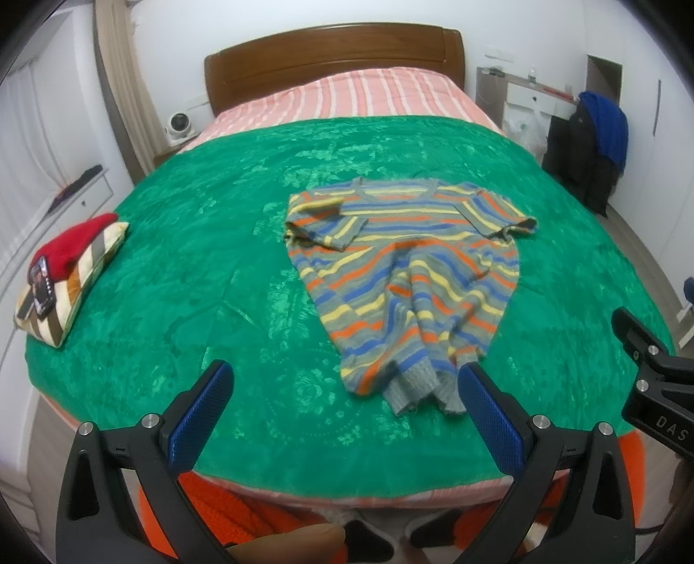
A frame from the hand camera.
depth offset the spot at <249, 201> relative to the spot at <427, 461>: 32.1cm
larger camera distance the spot at <263, 329> or the spot at <307, 75>: The spot at <307, 75>
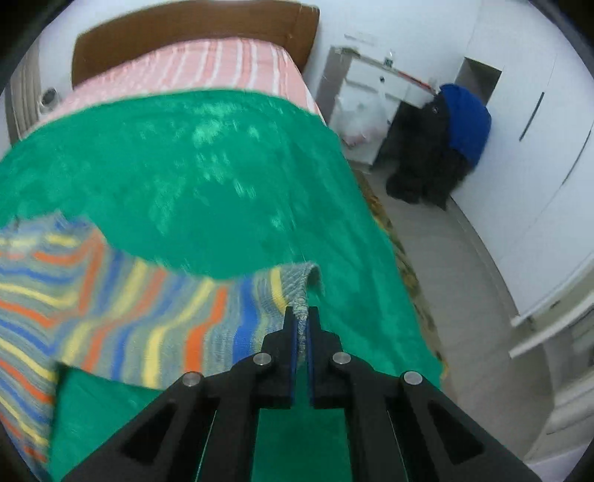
depth offset the spot at <317, 181> relative to the spot at <358, 320>: 14.7cm
larger camera distance the spot at <274, 299> or the spot at <221, 433>: The spot at <274, 299>
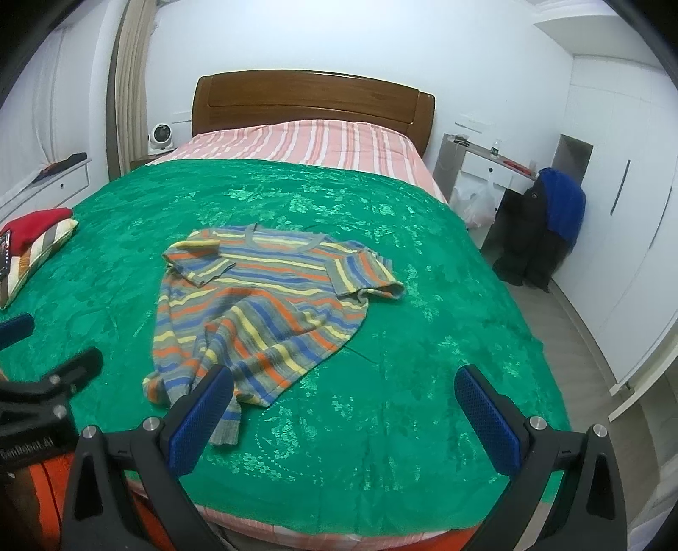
larger camera distance the spot at <131, 349> or the spot at <458, 84>: The spot at <458, 84>
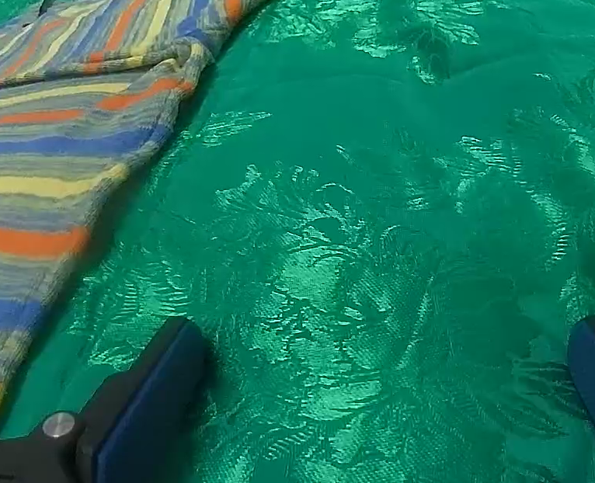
larger camera distance the spot at <152, 444> or the spot at <513, 37>: The spot at <513, 37>
